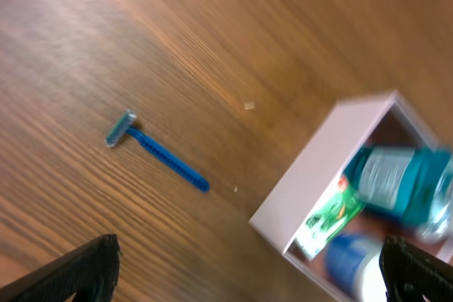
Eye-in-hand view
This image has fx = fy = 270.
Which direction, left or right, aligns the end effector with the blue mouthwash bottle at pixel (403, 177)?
Right
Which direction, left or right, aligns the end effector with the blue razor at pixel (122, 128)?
Left
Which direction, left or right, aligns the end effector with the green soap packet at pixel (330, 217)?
Right
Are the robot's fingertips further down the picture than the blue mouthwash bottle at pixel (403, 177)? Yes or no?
Yes
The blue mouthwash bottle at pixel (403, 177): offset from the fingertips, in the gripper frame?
15.3 centimetres right, 7.0 centimetres down, 16.2 centimetres forward
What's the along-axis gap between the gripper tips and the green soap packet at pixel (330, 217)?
Roughly 16.7 centimetres
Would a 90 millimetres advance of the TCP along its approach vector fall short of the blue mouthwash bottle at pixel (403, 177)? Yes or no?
Yes
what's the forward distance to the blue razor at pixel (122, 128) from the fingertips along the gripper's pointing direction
Roughly 18.2 centimetres
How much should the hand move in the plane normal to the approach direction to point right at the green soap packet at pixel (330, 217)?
8.8 centimetres right, 12.5 centimetres down
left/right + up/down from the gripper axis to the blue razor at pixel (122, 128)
12.7 centimetres left, 2.6 centimetres down
